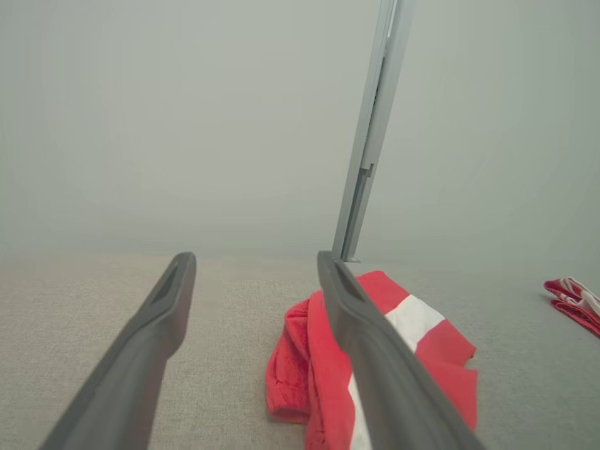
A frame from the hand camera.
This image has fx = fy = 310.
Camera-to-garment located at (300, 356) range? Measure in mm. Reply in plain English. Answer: Relative to the camera, the garment located at (300, 356) sits at a depth of 258 millimetres.
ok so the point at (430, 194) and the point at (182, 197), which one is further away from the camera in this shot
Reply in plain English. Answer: Between the point at (182, 197) and the point at (430, 194), the one that lies farther from the camera is the point at (430, 194).
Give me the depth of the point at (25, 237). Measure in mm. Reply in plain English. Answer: The camera depth at the point at (25, 237) is 642 millimetres.
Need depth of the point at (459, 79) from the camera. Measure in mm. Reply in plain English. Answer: From the viewpoint of this photo, the point at (459, 79) is 757 millimetres away.
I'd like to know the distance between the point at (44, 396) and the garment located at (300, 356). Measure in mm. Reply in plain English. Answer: A straight line from the point at (44, 396) to the garment located at (300, 356) would be 206 millimetres long.
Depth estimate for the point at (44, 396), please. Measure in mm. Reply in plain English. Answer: Along the camera's viewing axis, the point at (44, 396) is 203 millimetres out.
